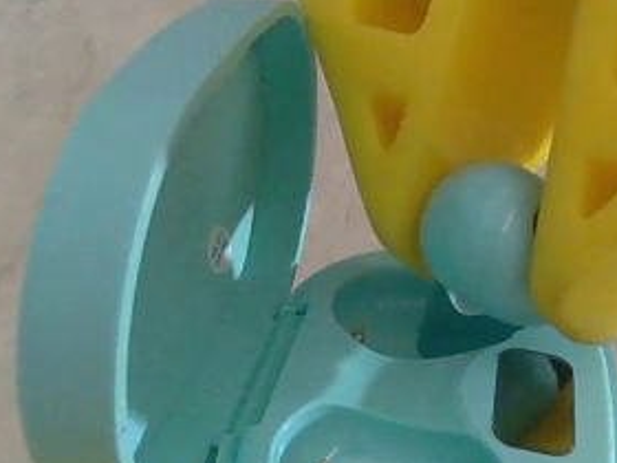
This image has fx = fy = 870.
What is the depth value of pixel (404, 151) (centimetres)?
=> Its depth is about 8.8 cm.
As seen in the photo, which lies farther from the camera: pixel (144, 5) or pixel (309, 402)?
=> pixel (144, 5)
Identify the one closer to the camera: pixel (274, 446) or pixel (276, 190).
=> Pixel (274, 446), I think.
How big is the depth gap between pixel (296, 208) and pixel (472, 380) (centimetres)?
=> 2.2 cm farther.
